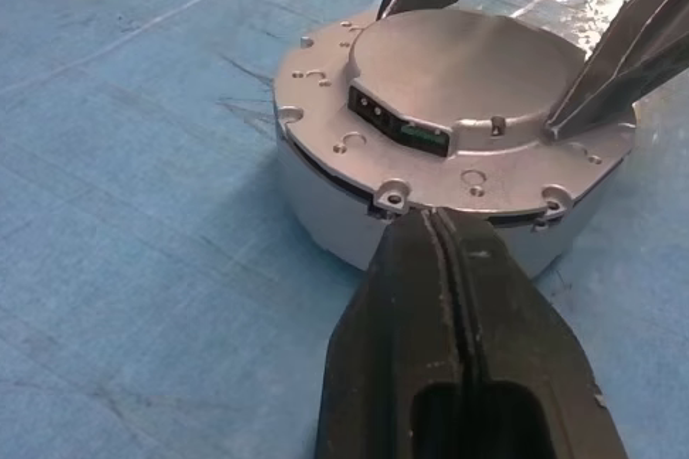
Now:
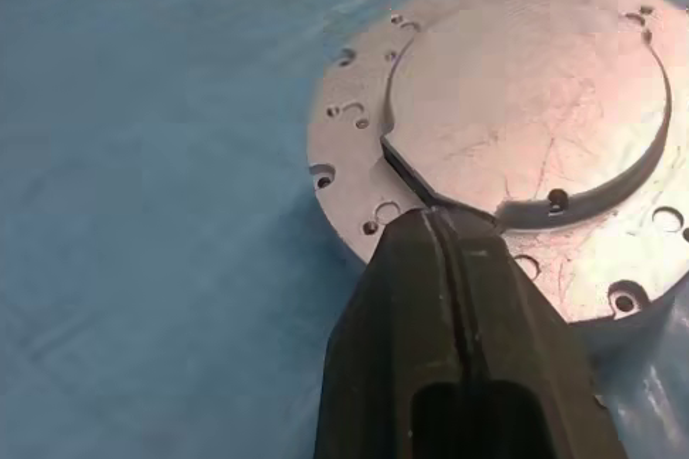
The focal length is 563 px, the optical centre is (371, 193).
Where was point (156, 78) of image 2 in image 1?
[37, 42]
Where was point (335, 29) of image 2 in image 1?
out of view
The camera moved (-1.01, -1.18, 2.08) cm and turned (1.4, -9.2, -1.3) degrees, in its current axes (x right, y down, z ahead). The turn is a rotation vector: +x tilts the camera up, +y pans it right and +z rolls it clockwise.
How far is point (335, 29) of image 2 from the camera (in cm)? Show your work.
Match in image 1: out of view, so can't triangulate
Depth ≈ 23.0 cm
